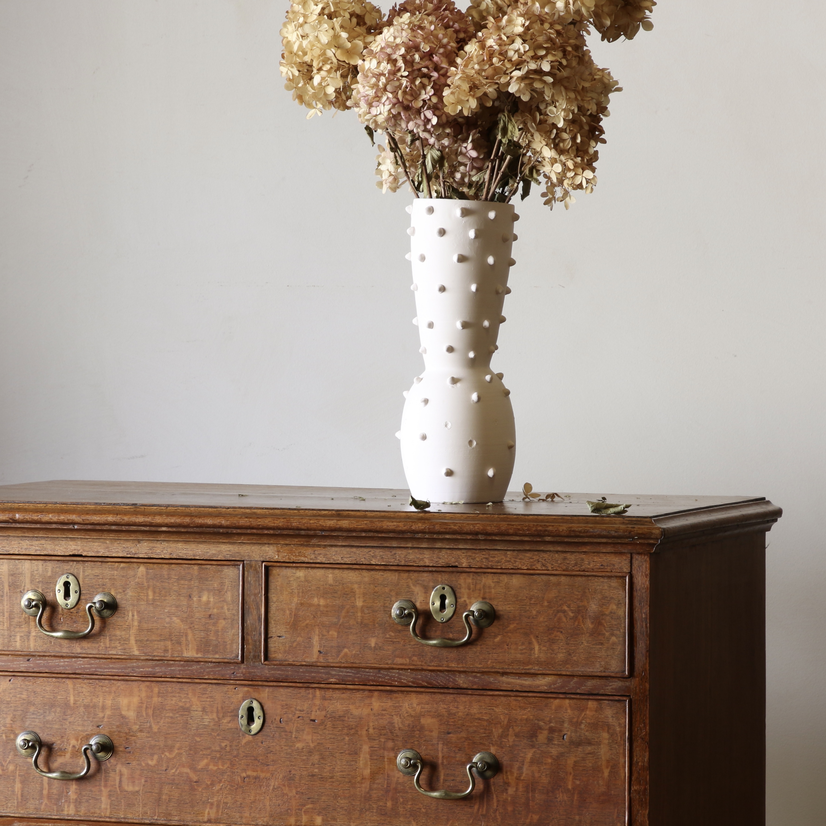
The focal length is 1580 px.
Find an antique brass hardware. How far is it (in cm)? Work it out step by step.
Pixel: (476, 766)
Endpoints: (396, 767), (496, 773)
Size in pixels = √((496 - 396)² + (773 - 767)²) = 100 px
Real size ≈ 10.5 cm
Distance = focal length × real size / size in pixels = 1580 × 10.5 / 100 = 165.9 cm
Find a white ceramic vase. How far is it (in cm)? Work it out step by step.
Pixel: (458, 352)
Endpoints: (456, 500), (461, 201)
Size in pixels = √((461 - 456)² + (500 - 201)²) = 299 px
Real size ≈ 33.8 cm
Distance = focal length × real size / size in pixels = 1580 × 33.8 / 299 = 178.6 cm
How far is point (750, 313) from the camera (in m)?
2.291
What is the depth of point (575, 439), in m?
2.354
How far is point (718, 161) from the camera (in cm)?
230.4
